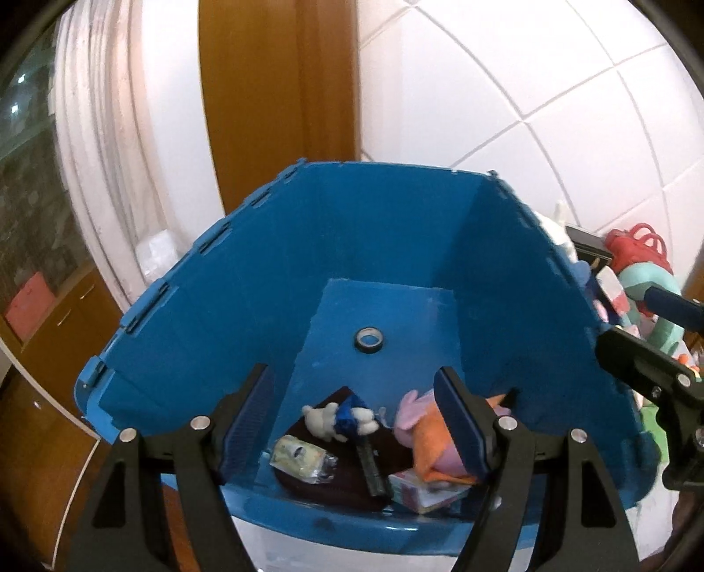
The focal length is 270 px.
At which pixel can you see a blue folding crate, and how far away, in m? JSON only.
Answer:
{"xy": [229, 317], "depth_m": 0.297}

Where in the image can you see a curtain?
(110, 132)

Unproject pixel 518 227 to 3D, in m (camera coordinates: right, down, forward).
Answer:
(0.227, -0.094, 0.309)

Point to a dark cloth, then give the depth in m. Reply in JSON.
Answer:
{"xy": [334, 484], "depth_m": 0.303}

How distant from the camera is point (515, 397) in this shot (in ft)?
0.83

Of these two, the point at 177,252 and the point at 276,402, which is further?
the point at 177,252

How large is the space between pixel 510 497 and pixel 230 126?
799mm

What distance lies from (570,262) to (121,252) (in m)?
1.24

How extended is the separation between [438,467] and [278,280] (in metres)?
0.35

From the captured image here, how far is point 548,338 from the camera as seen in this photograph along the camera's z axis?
215 millimetres

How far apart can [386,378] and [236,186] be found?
639 millimetres

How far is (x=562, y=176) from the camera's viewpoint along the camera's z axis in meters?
0.53

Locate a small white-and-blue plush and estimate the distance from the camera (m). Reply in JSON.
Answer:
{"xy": [339, 420], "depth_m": 0.327}

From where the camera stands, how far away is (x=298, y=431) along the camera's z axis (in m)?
0.37

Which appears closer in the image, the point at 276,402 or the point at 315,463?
the point at 315,463

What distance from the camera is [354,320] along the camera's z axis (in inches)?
22.34

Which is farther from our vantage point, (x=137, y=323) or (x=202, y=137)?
(x=202, y=137)

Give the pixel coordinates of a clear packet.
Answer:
(301, 457)

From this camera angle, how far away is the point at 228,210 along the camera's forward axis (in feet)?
2.44

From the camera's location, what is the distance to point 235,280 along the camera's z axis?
0.31 m

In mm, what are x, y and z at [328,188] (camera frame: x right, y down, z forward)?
(-47, -225, 535)

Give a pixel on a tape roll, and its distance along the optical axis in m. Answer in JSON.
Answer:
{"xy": [368, 340], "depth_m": 0.523}

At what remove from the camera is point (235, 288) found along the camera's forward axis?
1.018ft
